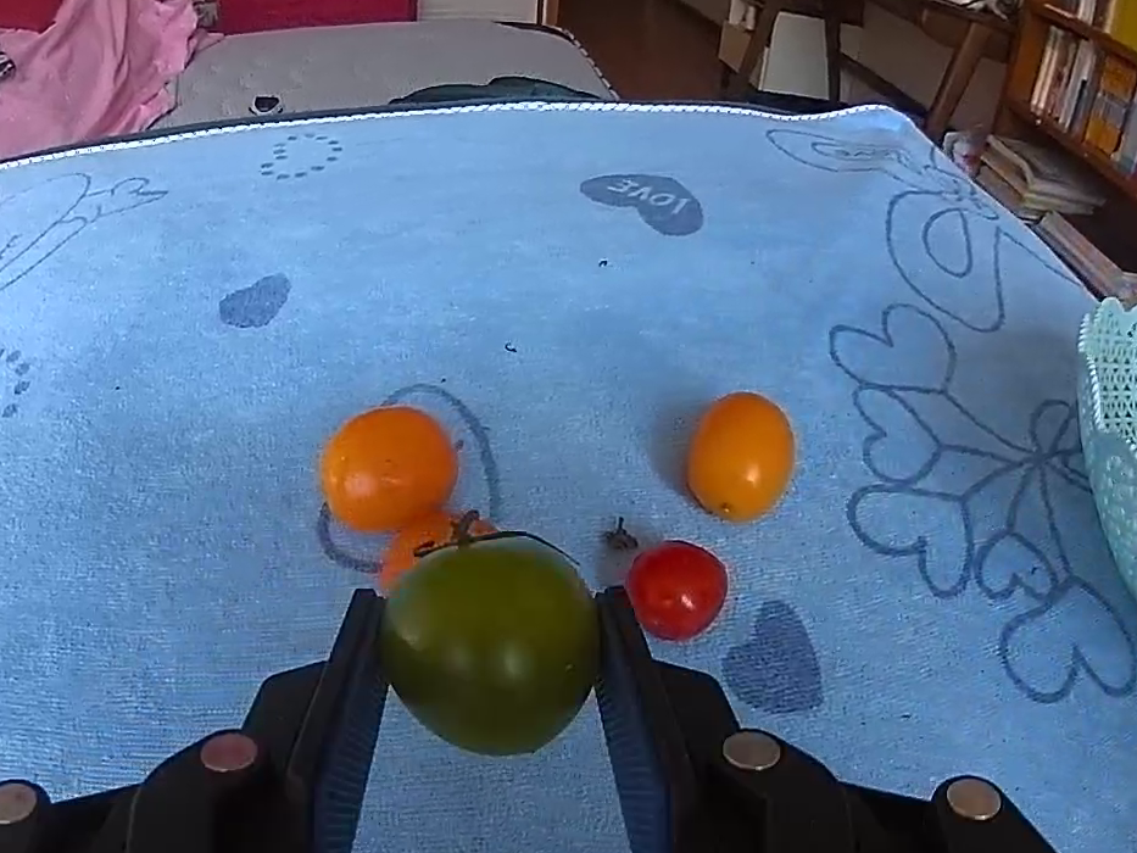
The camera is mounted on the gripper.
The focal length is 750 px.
**Does the large dull-green tomato at (492,659) miss out on being the more distant of it and the blue towel-covered worktop at (72,590) from the lens?**
Yes

**Dragging both straight at the camera, does the large dull-green tomato at (492,659) reach it before the blue towel-covered worktop at (72,590)?**
Yes

**If you read the photo like a line of English text, does the blue towel-covered worktop at (72,590) come before or after the middle?**
Before

**Would the blue towel-covered worktop at (72,590) have to shift right in the image to move horizontally toward the large dull-green tomato at (492,659)?**
Yes

